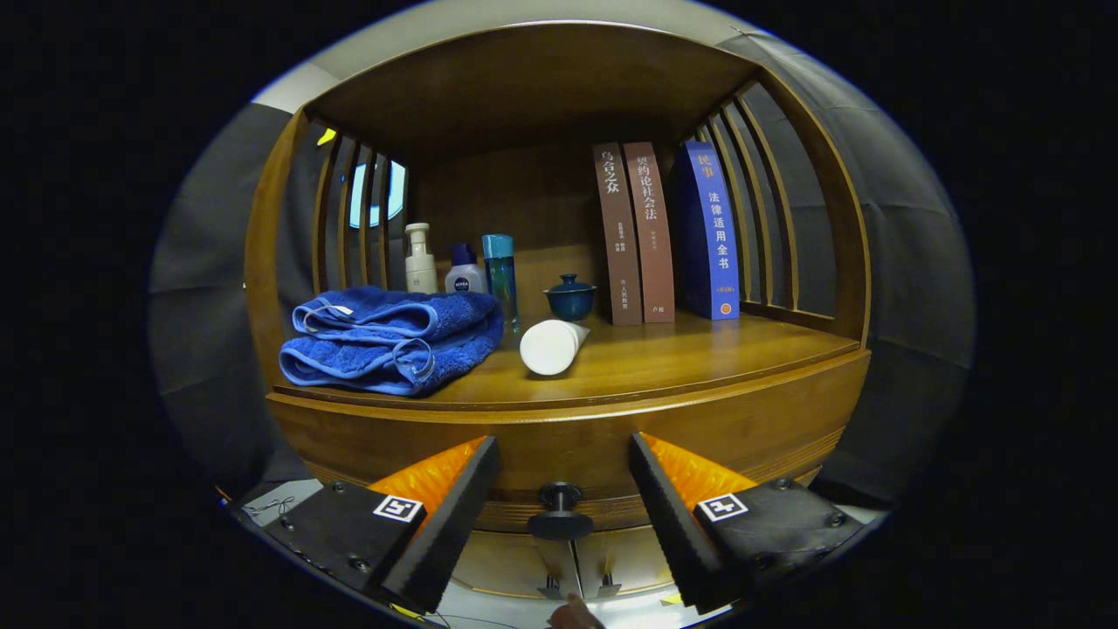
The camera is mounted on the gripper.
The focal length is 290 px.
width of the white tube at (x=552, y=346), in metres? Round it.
Something like 0.04 m.
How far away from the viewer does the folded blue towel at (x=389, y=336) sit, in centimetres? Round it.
Around 17 cm.
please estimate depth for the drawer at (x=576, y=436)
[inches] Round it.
About 5 in from the camera.
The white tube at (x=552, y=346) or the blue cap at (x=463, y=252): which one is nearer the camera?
Should be the white tube.
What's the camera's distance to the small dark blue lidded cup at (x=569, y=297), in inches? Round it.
Its depth is about 15 in.
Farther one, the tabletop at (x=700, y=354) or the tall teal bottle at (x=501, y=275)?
That's the tall teal bottle.
